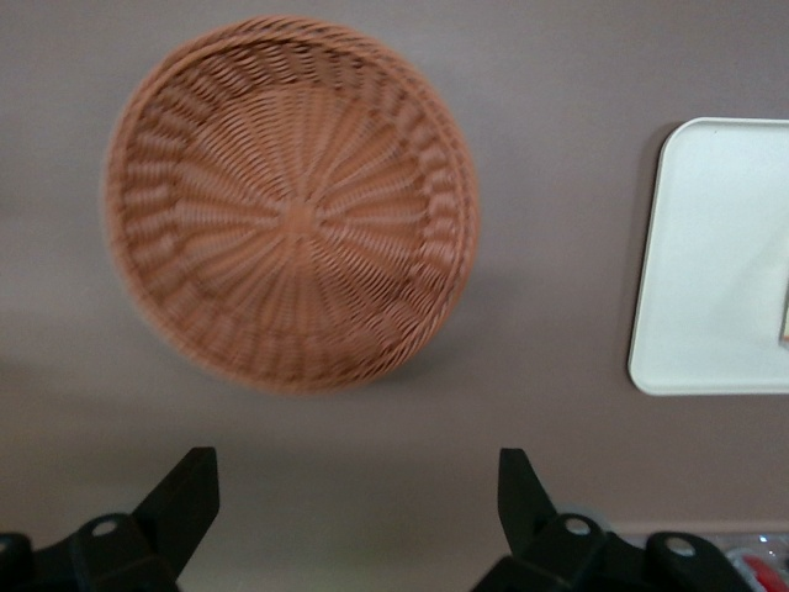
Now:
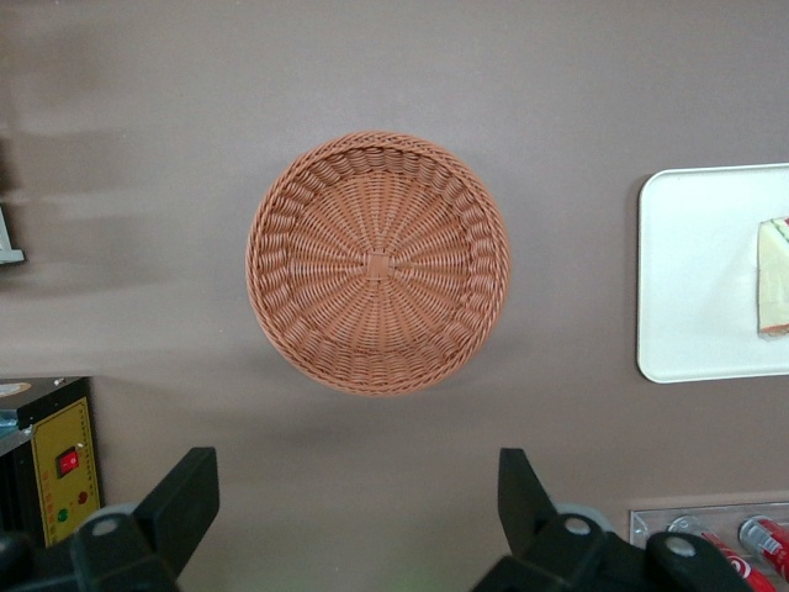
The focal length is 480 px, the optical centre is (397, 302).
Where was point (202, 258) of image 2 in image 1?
[54, 188]
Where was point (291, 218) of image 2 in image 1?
[177, 141]
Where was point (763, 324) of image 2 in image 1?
[786, 331]
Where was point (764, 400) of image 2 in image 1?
[772, 419]
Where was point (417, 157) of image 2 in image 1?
[359, 63]
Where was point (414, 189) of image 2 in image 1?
[357, 112]
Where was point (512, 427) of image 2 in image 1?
[464, 435]
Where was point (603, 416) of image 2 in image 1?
[578, 427]
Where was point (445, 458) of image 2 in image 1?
[378, 467]
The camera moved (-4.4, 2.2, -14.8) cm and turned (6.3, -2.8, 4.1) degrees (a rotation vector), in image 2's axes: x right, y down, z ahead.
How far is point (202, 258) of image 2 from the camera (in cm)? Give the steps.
Same point in image 1: (54, 188)
Lens distortion: small
With the camera's turn undone = (54, 188) rotated by (-6.3, 2.8, -4.1) degrees = (89, 268)
Parallax in x = 89 − 202 = -113 px
Pixels from centre = 89 − 397 = -308 px
Depth = (focal length × move right − pixels from centre × move ahead) ÷ parallax = (480 × (-4.4) − (-308) × (-14.8)) ÷ (-113) = (-2112 − 4558.4) ÷ (-113) = -6670.4 ÷ (-113) = 59.0 cm
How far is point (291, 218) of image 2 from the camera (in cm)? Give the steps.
Same point in image 1: (177, 141)
Lens distortion: small
With the camera's turn undone = (177, 141) rotated by (-6.3, 2.8, -4.1) degrees = (202, 215)
Parallax in x = 202 − 291 = -89 px
Pixels from centre = 202 − 397 = -195 px
Depth = (focal length × move right − pixels from centre × move ahead) ÷ parallax = (480 × (-4.4) − (-195) × (-14.8)) ÷ (-89) = (-2112 − 2886) ÷ (-89) = -4998 ÷ (-89) = 56.2 cm
